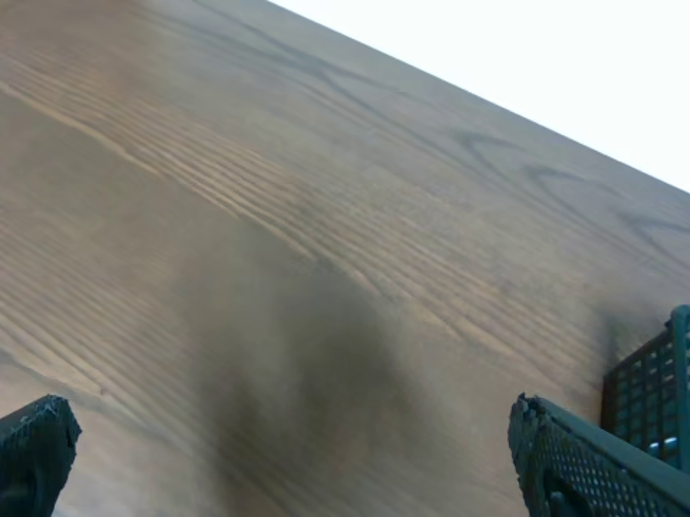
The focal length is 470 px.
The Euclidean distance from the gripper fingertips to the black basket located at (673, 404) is 322 millimetres.
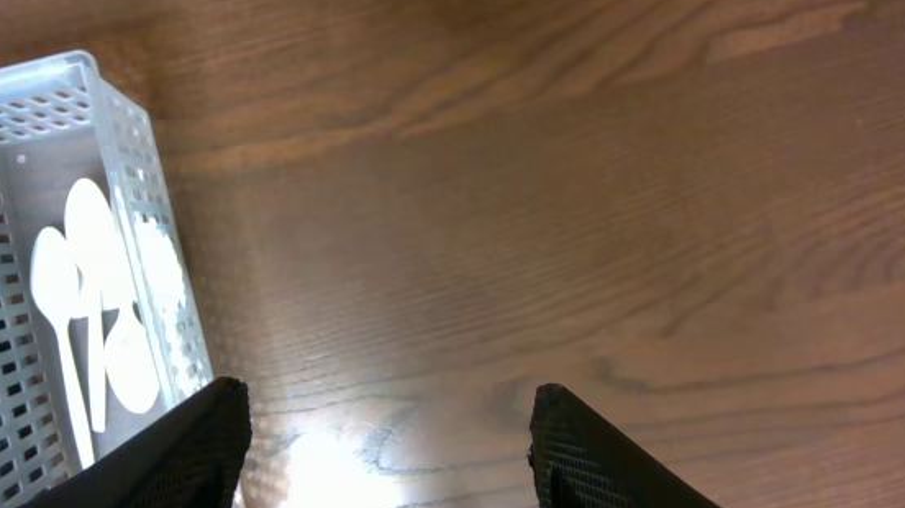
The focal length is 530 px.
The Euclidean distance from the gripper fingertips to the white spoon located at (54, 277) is 336 millimetres.
